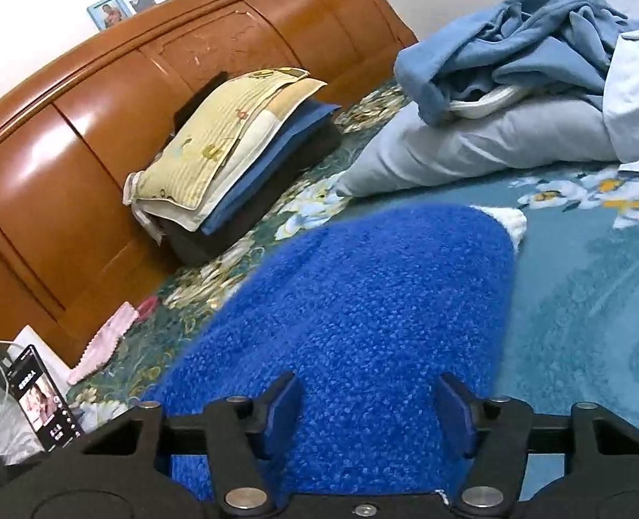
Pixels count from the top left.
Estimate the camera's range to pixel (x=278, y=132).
Pixel (x=278, y=132) sits about 774 millimeters away.

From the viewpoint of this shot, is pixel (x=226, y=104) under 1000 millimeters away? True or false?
true

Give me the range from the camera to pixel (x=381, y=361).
That's 153 millimeters.

